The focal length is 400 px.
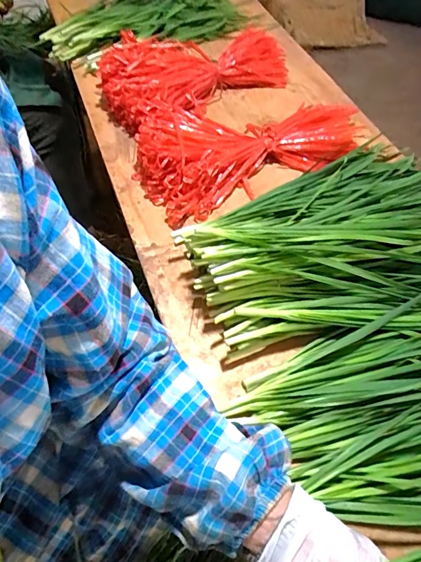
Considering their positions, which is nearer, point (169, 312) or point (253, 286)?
point (253, 286)

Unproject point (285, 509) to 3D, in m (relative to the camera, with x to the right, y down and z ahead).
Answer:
(0.055, 0.169, 0.295)

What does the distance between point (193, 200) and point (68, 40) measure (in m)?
0.389

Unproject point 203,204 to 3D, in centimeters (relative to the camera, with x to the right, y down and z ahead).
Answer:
(-0.9, -10.4, 54.5)

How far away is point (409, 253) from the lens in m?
0.453

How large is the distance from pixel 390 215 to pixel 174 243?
10.30 inches

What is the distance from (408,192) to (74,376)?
0.448m

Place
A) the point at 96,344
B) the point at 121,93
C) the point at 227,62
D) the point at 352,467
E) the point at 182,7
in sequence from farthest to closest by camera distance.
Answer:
the point at 182,7, the point at 227,62, the point at 121,93, the point at 352,467, the point at 96,344

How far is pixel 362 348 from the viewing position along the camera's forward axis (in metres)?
0.435

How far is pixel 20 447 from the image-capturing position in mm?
261

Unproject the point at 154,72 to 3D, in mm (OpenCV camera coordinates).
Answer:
(-85, -315, 603)

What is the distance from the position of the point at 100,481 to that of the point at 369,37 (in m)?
2.226

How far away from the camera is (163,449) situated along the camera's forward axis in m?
0.304

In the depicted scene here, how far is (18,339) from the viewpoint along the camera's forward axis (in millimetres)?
222

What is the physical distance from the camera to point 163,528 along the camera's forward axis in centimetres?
51.2

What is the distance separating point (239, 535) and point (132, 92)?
1.914 feet

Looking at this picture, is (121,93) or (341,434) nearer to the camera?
(341,434)

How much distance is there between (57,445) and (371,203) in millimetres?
455

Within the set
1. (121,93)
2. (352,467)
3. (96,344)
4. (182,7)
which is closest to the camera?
(96,344)

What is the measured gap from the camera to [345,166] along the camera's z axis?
583mm

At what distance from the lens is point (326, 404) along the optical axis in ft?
1.308

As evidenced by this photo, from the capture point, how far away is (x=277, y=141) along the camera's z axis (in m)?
0.596

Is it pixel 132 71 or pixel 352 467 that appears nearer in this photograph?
pixel 352 467
